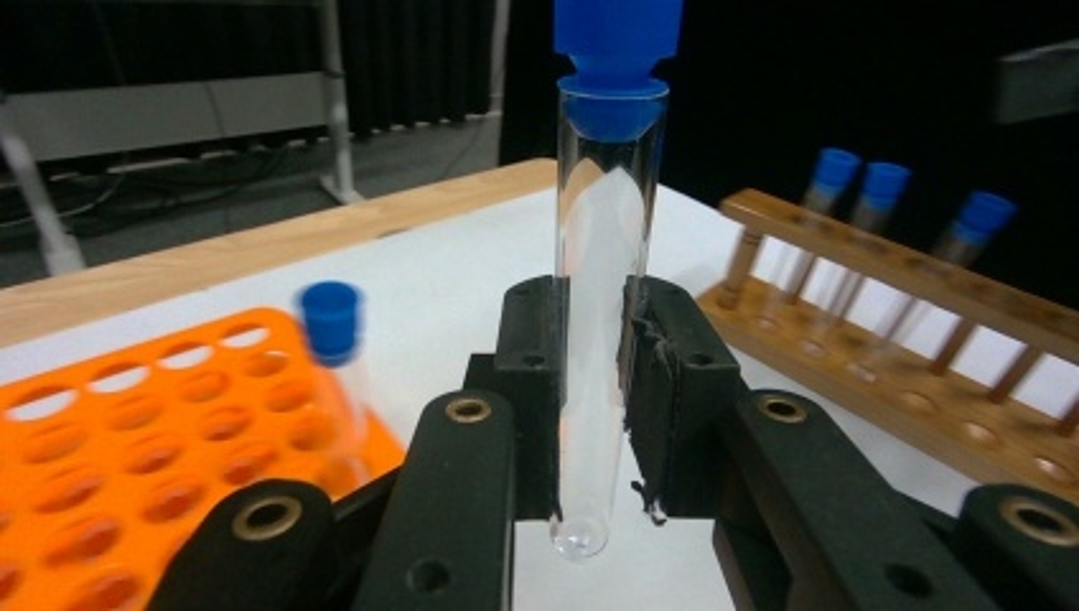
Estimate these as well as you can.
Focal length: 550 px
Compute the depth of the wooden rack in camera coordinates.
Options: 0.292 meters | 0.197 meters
0.292 meters
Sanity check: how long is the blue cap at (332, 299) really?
0.023 meters
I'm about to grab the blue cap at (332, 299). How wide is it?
0.014 meters
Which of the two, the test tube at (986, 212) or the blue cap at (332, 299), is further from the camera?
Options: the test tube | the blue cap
the test tube
